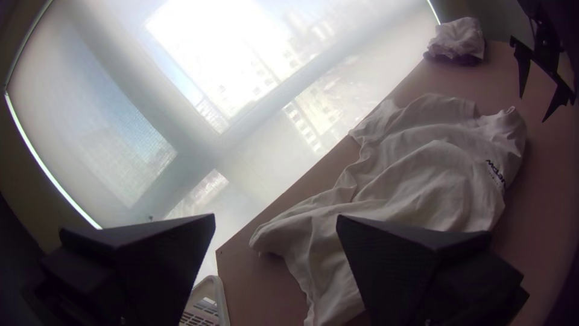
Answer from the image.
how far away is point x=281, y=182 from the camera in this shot Its depth is about 0.711m.
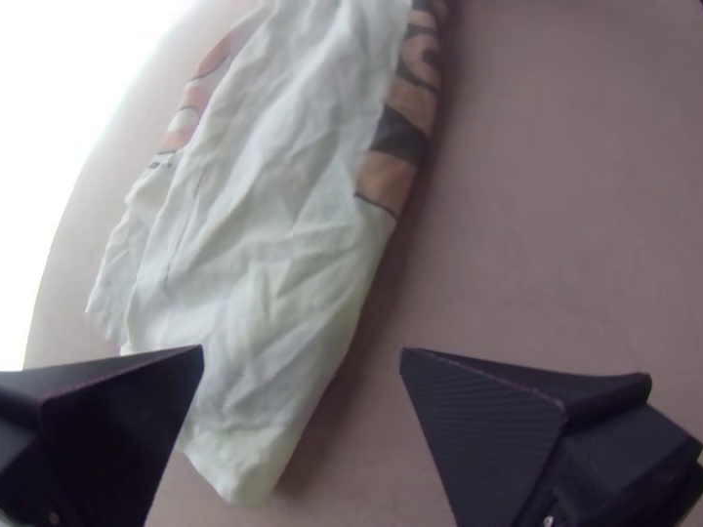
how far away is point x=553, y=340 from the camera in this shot Its depth is about 0.130m.
